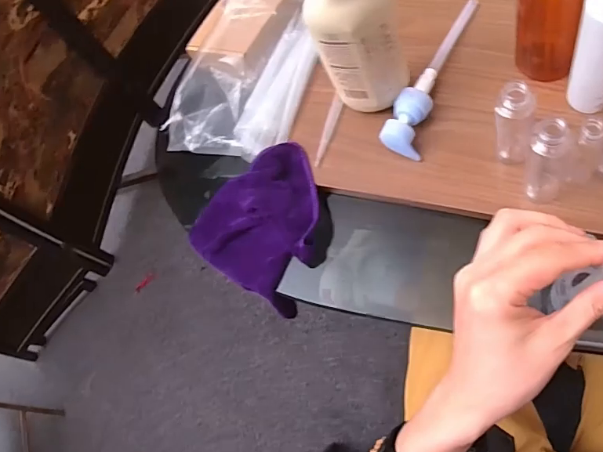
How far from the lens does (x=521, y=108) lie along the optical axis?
14.63 inches

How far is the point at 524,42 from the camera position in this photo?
434 mm

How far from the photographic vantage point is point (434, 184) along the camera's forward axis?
18.29 inches

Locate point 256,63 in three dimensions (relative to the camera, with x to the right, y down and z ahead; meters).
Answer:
(-0.065, -0.197, 0.577)

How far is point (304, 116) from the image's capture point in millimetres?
544

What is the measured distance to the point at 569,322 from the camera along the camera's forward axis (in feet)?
0.796

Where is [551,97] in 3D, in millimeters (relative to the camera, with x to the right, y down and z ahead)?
(263, -144, 457)

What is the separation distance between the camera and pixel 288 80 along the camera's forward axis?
22.15 inches

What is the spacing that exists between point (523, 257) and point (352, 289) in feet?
1.967

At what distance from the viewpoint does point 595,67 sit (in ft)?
1.212

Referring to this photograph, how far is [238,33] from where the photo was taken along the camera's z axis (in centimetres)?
59.0

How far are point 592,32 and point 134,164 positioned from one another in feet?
4.517

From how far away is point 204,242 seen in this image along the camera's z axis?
559mm

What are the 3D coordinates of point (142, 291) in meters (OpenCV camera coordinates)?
(-0.477, 0.182, 1.342)

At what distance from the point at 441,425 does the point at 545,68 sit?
391 mm

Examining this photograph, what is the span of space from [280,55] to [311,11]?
0.187 metres
